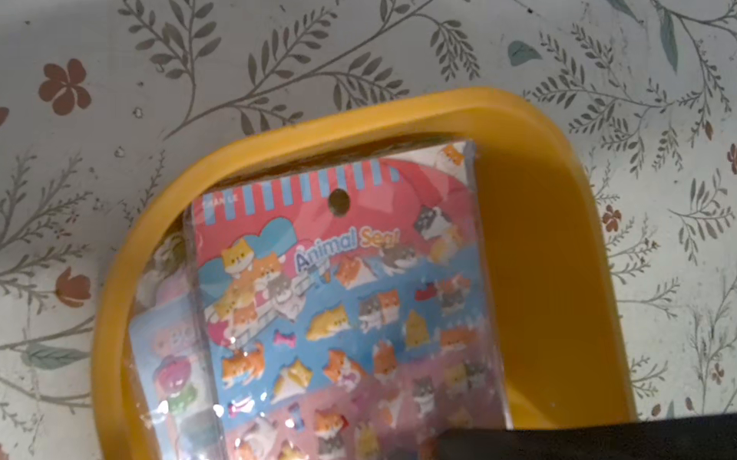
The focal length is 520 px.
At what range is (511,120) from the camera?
16.2cm

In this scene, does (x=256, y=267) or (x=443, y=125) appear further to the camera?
(x=443, y=125)

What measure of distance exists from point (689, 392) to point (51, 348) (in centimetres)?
34.8

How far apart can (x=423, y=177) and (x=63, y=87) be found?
0.112 meters

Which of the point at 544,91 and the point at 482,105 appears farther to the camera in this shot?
the point at 544,91

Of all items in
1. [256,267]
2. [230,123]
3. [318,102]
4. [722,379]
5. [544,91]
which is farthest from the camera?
[722,379]

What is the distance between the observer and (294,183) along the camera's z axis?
128mm

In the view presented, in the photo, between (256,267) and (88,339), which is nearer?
(256,267)

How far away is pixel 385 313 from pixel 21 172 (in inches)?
4.48

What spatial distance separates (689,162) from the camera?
0.360 metres

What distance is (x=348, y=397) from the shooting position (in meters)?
0.142

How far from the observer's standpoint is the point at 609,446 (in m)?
0.146

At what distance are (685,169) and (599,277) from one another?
21.3 cm

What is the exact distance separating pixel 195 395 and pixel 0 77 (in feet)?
0.347

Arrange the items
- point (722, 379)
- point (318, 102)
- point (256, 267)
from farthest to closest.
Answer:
point (722, 379) > point (318, 102) > point (256, 267)

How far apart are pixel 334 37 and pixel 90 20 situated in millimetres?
95

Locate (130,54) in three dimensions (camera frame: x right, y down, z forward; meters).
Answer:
(-0.079, -0.055, 0.156)

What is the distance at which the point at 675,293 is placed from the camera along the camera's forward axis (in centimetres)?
34.9

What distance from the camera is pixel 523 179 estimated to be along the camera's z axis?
0.597 feet

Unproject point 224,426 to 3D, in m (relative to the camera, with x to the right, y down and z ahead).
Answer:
(-0.035, 0.044, 0.121)

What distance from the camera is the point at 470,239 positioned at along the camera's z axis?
6.38 inches

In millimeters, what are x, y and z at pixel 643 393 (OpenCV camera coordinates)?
(139, 81, 329)

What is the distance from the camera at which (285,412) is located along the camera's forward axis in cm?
13.0
